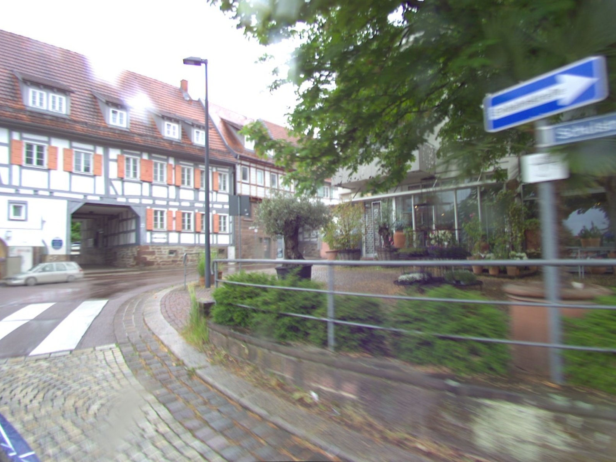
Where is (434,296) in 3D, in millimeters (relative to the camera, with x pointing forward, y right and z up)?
(7414, 2418, -1212)

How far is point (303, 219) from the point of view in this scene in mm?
8988

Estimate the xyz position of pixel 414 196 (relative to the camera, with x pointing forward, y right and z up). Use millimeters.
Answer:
(14660, 4058, 1256)

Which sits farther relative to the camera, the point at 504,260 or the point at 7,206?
the point at 7,206

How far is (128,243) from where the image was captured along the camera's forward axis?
22.7 metres

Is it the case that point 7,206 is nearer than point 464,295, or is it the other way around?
point 464,295

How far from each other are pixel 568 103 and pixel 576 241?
11230 millimetres

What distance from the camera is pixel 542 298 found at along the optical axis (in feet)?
21.6

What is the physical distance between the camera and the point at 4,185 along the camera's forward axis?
56.1 ft

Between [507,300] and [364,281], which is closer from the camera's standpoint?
[507,300]

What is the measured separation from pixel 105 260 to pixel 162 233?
18.9 feet

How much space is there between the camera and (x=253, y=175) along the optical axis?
28.5 m

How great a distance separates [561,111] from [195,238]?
2337 cm

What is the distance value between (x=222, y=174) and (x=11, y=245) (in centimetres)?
1260

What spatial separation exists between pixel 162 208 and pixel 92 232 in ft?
27.4

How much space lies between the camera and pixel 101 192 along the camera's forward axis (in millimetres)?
20191

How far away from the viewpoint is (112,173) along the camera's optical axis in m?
20.7

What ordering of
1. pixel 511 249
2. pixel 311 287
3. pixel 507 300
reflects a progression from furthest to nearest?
pixel 511 249 > pixel 311 287 > pixel 507 300

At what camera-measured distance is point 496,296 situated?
7113 mm

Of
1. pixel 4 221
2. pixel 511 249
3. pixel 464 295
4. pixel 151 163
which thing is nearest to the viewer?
pixel 464 295

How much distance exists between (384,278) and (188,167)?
57.9ft

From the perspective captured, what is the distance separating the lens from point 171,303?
74.8 ft

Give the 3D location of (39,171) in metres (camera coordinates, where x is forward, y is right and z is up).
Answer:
(18.17, -12.90, 2.76)
